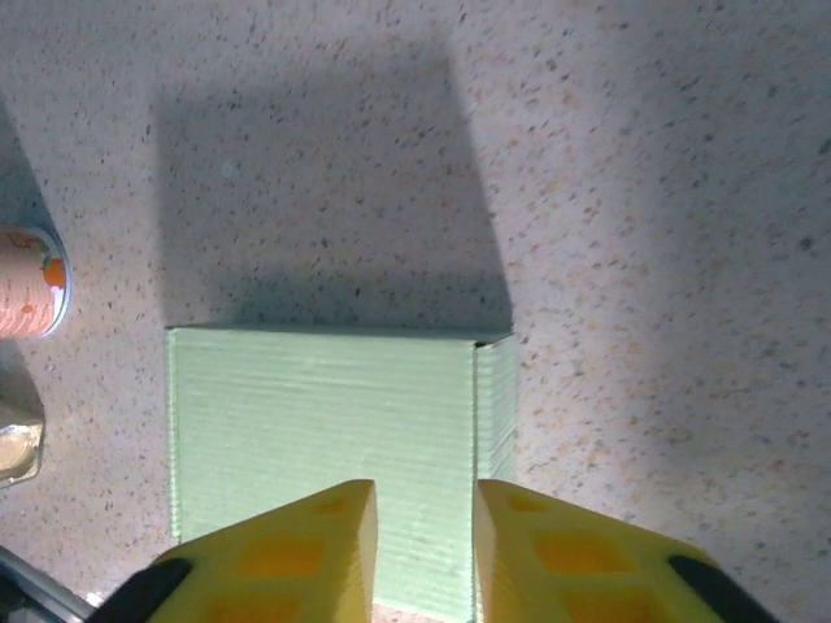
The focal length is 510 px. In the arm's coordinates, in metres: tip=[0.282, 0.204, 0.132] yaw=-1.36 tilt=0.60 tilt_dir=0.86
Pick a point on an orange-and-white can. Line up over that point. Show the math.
Orange-and-white can: at (35, 288)
Spot straight below the gripper: (539, 402)
Gap right in the picture ≈ -0.292 m
Gap up in the picture ≈ 0.056 m
Picture right, in the arm's axes = (cos(yaw), sin(yaw)) = (cos(-1.36), sin(-1.36)) = (0.209, -0.978)
Picture up, in the arm's axes = (-sin(yaw), cos(yaw)) = (0.978, 0.209)
Move = gap right × picture right + gap up × picture up = -0.292 × (0.209, -0.978) + 0.056 × (0.978, 0.209) = (-0.006, 0.297) m
Goal = tip + move = (0.282, 0.204) + (-0.006, 0.297) = (0.276, 0.501) m
Distance to move = √((-0.006)² + 0.297²) = 0.297 m
Lined up before the move (within 0.02 m)? 0.297 ≥ 0.02, so no
